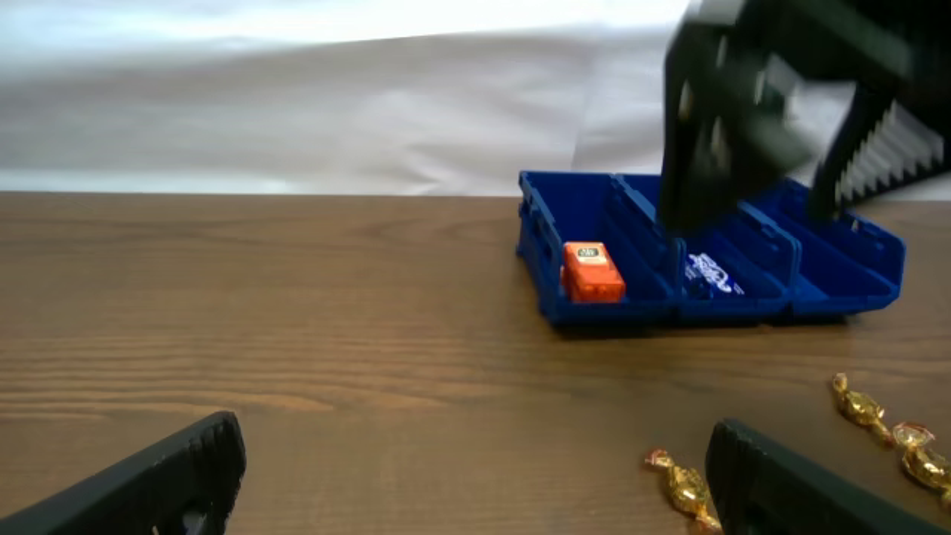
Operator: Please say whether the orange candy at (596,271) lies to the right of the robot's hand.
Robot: Yes.
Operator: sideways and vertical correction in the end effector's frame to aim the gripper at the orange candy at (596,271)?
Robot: 3.5 inches right / 4.2 inches down.
